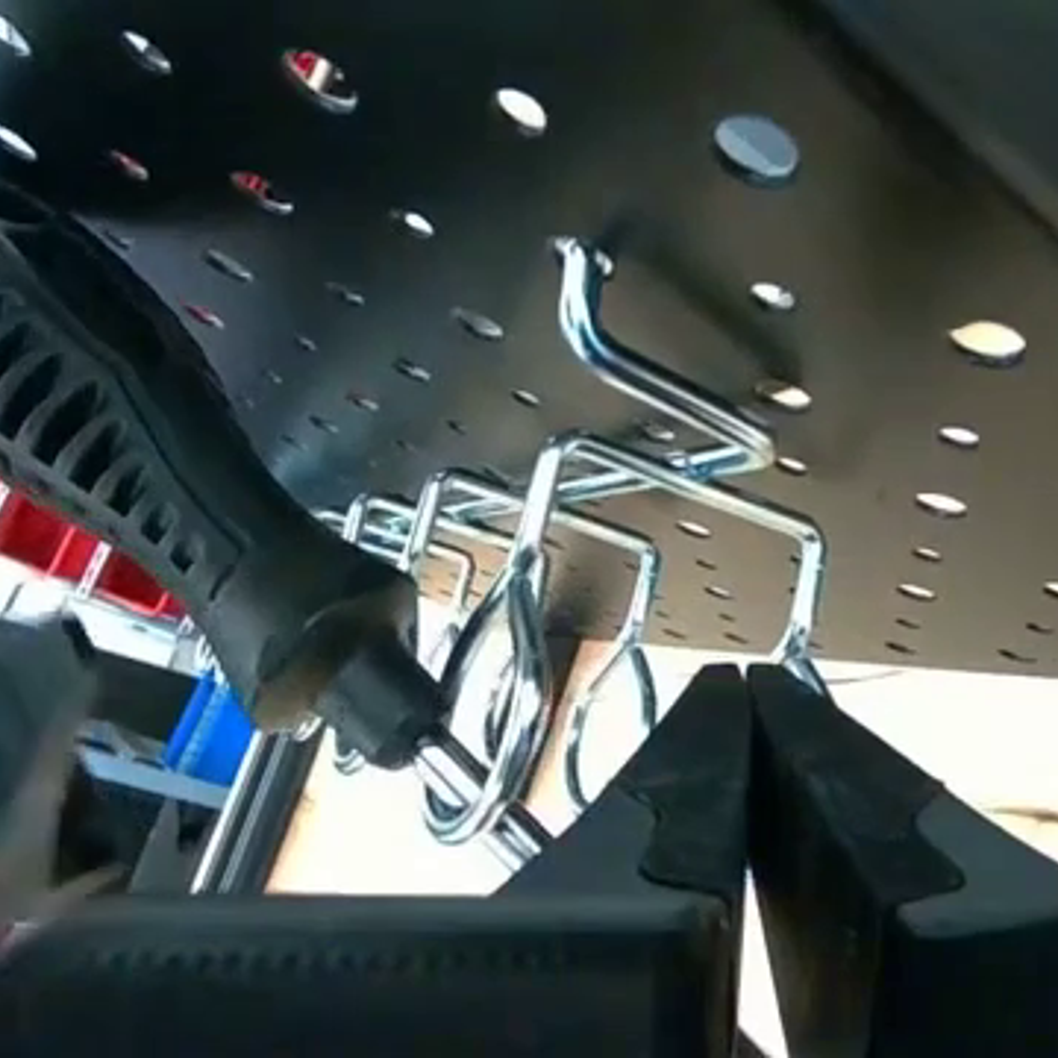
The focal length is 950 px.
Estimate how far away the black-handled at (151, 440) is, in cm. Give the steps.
Actual size ~ 2.4 cm
Endpoints: (75, 522), (213, 375)
Size in the image = sqrt((213 - 75)**2 + (522 - 375)**2) = 202 px
Distance from the camera = focal length * actual size / size in the image = 950 * 2.4 / 202 = 11.3 cm
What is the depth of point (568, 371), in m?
0.107
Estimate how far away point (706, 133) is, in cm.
6.6
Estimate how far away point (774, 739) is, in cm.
8.5
